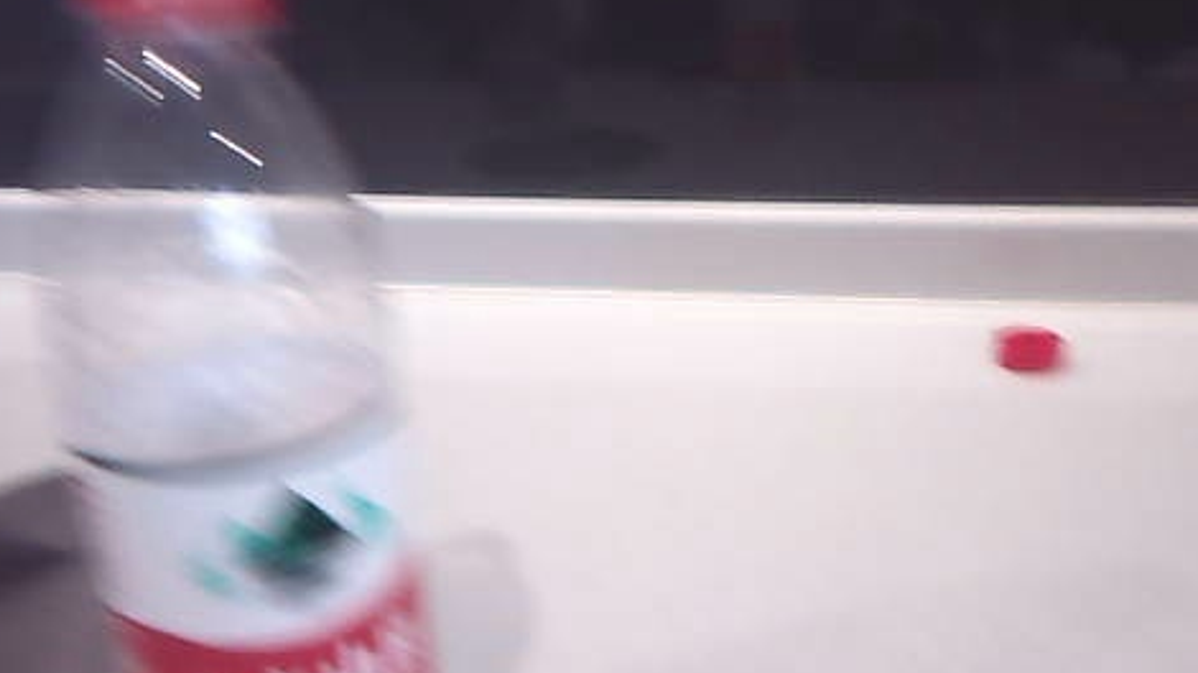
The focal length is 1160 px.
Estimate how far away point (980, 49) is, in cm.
63.9
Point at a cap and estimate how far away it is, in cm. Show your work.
Location: (1031, 350)
Edge pixels: (992, 350), (1069, 350)
Apparent span = 1069 - 992 = 77 px
Physical span: about 3.7 cm
Distance from the camera = focal length * physical span / apparent span = 1160 * 3.7 / 77 = 55.7 cm
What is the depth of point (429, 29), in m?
0.68
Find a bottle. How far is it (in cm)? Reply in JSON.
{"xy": [238, 467], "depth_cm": 21.8}
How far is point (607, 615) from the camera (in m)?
0.39
